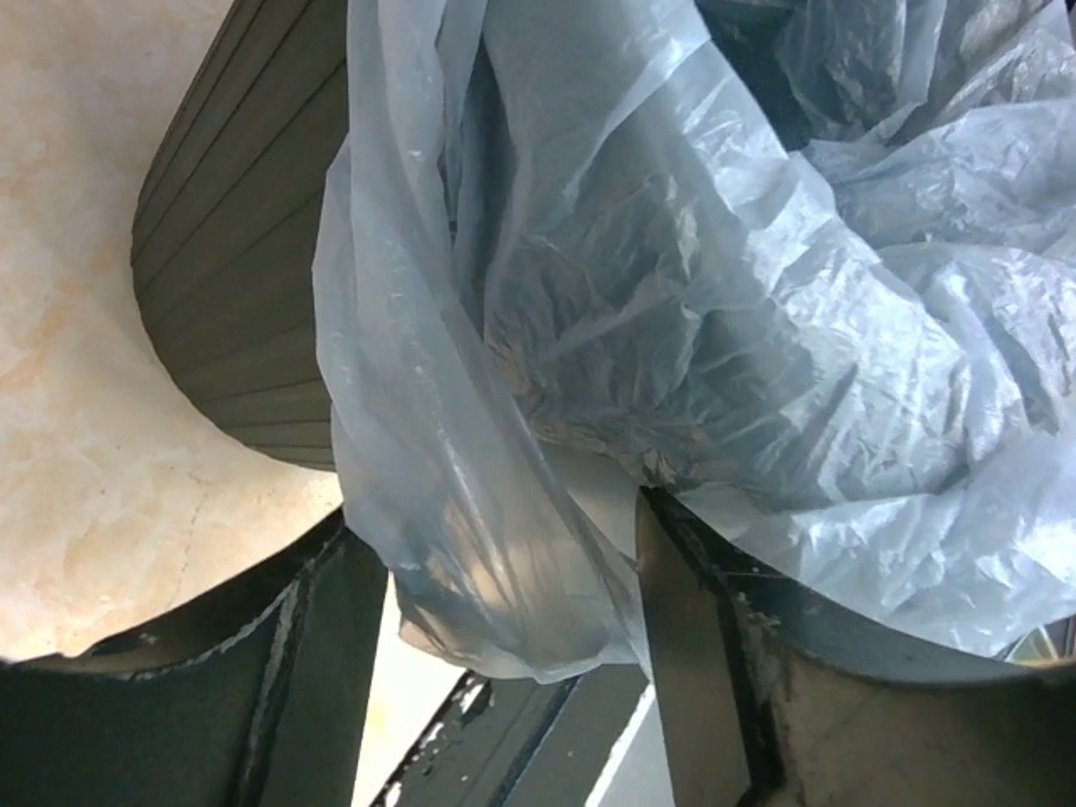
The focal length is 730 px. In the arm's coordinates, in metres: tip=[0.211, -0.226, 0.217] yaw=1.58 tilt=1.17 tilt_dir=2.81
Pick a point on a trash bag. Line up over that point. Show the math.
Trash bag: at (838, 335)
Spot straight below the gripper: (209, 517)
Error right in the picture ≈ 0.014 m
Error up in the picture ≈ 0.023 m
Picture right, in the arm's axes = (cos(yaw), sin(yaw)) = (cos(1.58), sin(1.58)) = (-0.009, 1.000)
Picture up, in the arm's axes = (-sin(yaw), cos(yaw)) = (-1.000, -0.009)
Move = error right × picture right + error up × picture up = 0.014 × (-0.009, 1.000) + 0.023 × (-1.000, -0.009) = (-0.023, 0.014) m
New position = tip + move = (0.211, -0.226) + (-0.023, 0.014) = (0.188, -0.212) m
Distance to move = √((-0.023)² + 0.014²) = 0.027 m
Lined up before the move (within 0.02 m)? 0.027 ≥ 0.02, so no
